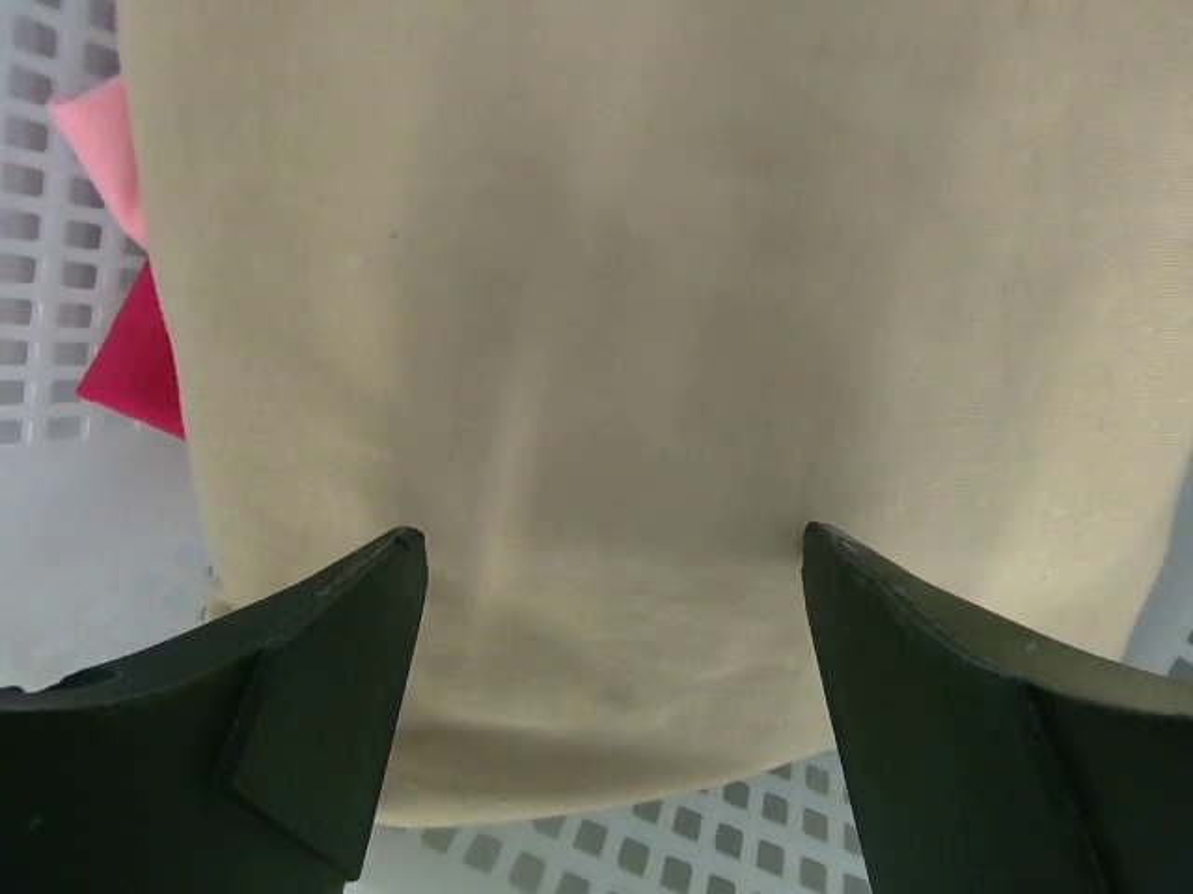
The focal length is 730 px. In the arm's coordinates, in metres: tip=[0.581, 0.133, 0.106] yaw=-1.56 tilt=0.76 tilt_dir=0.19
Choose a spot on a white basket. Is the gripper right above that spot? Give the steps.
White basket: pixel (101, 544)
Going straight down, the gripper lands at: (622, 526)
Gap right in the image ≈ -0.156 m
Gap up in the image ≈ -0.015 m
Image right, in the arm's axes = (cos(yaw), sin(yaw)) = (cos(-1.56), sin(-1.56)) = (0.011, -1.000)
Image up, in the arm's axes = (-sin(yaw), cos(yaw)) = (1.000, 0.011)
Move = gap right × image right + gap up × image up = -0.156 × (0.011, -1.000) + (-0.015) × (1.000, 0.011) = (-0.017, 0.156) m
New position = tip + move = (0.581, 0.133) + (-0.017, 0.156) = (0.564, 0.289) m
Distance to move = √((-0.017)² + 0.156²) = 0.157 m
Lined up (within 0.02 m)? 0.157 ≥ 0.02, so no
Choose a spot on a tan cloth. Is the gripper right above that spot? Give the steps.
Tan cloth: pixel (599, 293)
Going straight down, the gripper lands at: (622, 526)
Gap right in the image ≈ -0.003 m
Gap up in the image ≈ 0.051 m
Image right, in the arm's axes = (cos(yaw), sin(yaw)) = (cos(-1.56), sin(-1.56)) = (0.011, -1.000)
Image up, in the arm's axes = (-sin(yaw), cos(yaw)) = (1.000, 0.011)
Move = gap right × image right + gap up × image up = -0.003 × (0.011, -1.000) + 0.051 × (1.000, 0.011) = (0.051, 0.004) m
New position = tip + move = (0.581, 0.133) + (0.051, 0.004) = (0.632, 0.137) m
Distance to move = √(0.051² + 0.004²) = 0.051 m
Lined up (within 0.02 m)? 0.051 ≥ 0.02, so no
